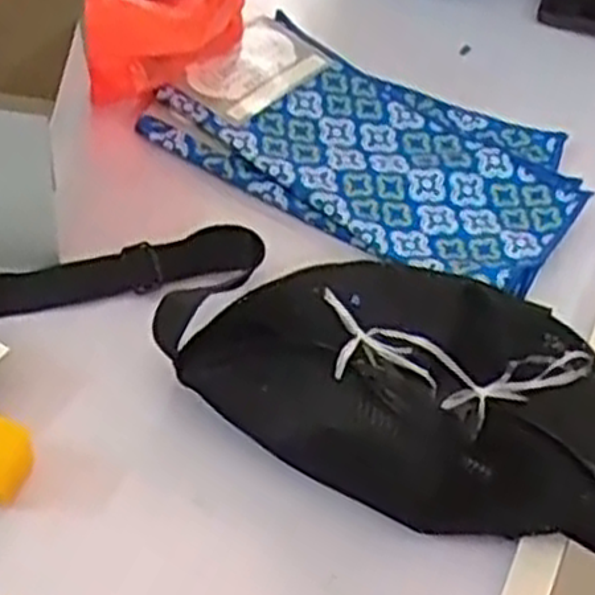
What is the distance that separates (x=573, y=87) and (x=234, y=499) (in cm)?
54.3

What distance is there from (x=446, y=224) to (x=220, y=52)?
21.4cm

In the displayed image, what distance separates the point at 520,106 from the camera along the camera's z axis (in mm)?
943

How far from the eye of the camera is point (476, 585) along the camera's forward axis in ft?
1.677

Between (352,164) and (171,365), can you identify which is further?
(352,164)

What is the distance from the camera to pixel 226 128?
27.20 inches

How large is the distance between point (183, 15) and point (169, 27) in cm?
1.2

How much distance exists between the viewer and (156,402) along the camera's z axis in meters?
0.552

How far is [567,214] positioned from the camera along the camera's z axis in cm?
68.4

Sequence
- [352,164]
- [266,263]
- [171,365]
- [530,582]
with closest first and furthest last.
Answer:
[530,582], [171,365], [266,263], [352,164]

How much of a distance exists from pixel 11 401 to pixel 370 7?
0.567 meters

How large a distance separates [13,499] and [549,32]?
0.609m

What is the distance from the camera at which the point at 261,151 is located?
0.682 m

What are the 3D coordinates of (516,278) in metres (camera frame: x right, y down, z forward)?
(0.143, -0.012, 0.633)

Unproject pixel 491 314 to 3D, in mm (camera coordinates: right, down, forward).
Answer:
(115, 10, 574)

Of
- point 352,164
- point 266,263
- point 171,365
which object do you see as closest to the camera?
point 171,365

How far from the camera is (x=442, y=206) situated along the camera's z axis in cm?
67.9

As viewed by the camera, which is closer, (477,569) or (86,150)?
(477,569)

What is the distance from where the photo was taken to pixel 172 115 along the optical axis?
27.43 inches

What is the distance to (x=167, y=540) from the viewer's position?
52.5 centimetres

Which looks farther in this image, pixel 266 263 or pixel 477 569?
pixel 266 263

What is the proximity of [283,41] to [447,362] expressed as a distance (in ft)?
1.065

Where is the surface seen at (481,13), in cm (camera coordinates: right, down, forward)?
(16.5, -25.3, 87.3)
